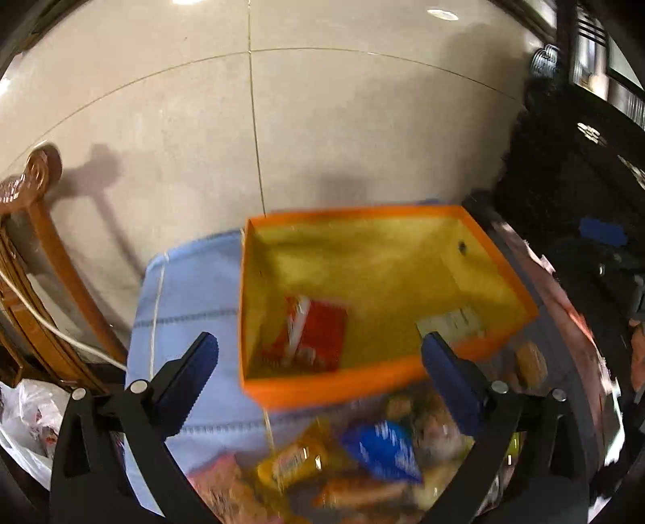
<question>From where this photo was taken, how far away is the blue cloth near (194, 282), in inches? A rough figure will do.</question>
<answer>The camera is 16 inches from the blue cloth near (194, 282).</answer>
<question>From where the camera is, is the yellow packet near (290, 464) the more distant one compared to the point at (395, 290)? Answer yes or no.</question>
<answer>No.</answer>
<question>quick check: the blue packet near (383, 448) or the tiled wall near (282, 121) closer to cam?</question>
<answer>The blue packet is in front.</answer>
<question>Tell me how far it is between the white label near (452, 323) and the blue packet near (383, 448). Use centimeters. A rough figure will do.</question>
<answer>My estimate is 24 centimeters.</answer>
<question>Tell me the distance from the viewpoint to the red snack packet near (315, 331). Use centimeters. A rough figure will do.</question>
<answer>The camera is 33 centimeters from the red snack packet near (315, 331).</answer>
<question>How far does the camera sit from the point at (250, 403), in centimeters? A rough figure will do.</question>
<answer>Depth: 29 centimeters.</answer>
